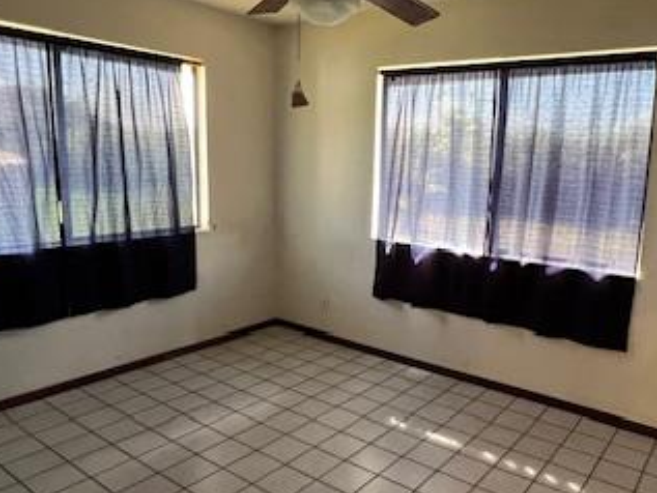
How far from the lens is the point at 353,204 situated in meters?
4.09

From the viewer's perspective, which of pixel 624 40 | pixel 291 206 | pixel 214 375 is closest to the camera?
pixel 624 40

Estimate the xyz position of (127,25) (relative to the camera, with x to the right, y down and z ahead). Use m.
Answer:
(-1.20, -1.36, 3.52)

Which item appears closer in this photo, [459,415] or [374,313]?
[459,415]

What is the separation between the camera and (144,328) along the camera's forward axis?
12.9 feet

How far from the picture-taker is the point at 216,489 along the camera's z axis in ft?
8.20

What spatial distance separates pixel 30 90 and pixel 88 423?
1869 mm

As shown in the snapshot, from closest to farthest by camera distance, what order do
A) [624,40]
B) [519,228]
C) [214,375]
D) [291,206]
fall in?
[624,40] → [519,228] → [214,375] → [291,206]

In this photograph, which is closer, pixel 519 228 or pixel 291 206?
pixel 519 228

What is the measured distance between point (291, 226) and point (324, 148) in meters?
0.76

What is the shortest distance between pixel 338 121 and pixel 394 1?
191 cm

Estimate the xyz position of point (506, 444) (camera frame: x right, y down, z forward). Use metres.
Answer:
(0.98, 1.08, 2.78)

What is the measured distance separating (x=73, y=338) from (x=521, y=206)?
290 centimetres

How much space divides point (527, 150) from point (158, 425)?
2.64m

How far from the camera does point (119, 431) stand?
10.00 ft

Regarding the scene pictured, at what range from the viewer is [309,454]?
2.75 metres

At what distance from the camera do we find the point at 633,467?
2.51 m

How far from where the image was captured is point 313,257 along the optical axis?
14.6 ft

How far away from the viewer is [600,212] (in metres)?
2.85

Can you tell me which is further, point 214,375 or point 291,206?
point 291,206

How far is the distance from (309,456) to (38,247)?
1.96 meters

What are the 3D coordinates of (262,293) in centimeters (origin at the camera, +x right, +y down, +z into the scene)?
(-52, 40, 469)

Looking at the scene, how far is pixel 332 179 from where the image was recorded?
4.19 m
